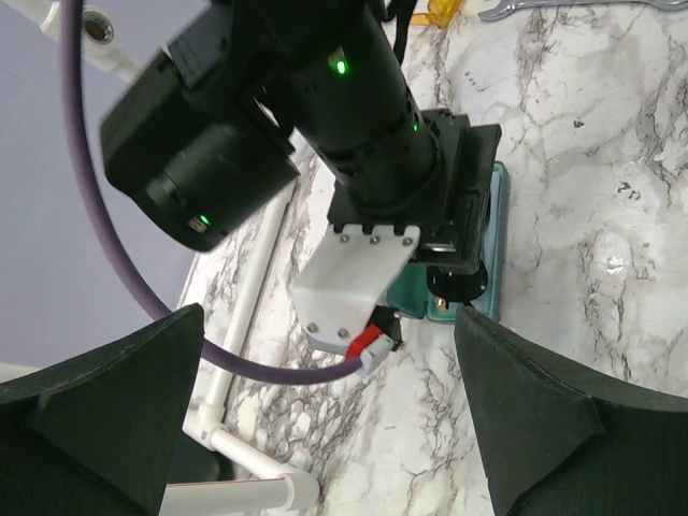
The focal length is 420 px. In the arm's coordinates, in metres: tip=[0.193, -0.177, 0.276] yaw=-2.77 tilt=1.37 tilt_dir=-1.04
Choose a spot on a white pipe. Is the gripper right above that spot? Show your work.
White pipe: at (216, 499)
Spot straight below the gripper: (541, 396)
Error right in the image: about -0.231 m
Error up in the image: about -0.076 m
Image right, in the arm's axes = (cos(yaw), sin(yaw)) = (cos(-2.77), sin(-2.77)) = (-0.932, -0.363)
Image up, in the arm's axes = (-sin(yaw), cos(yaw)) = (0.363, -0.932)
Move = error right * image right + error up * image up = -0.231 * (-0.932, -0.363) + (-0.076) * (0.363, -0.932) = (0.188, 0.155) m
Goal = tip + move = (0.193, -0.177) + (0.188, 0.155) = (0.381, -0.022) m
Distance to move = sqrt(0.188^2 + 0.155^2) = 0.244 m
Lined up (within 0.02 m)? 0.244 >= 0.02, so no
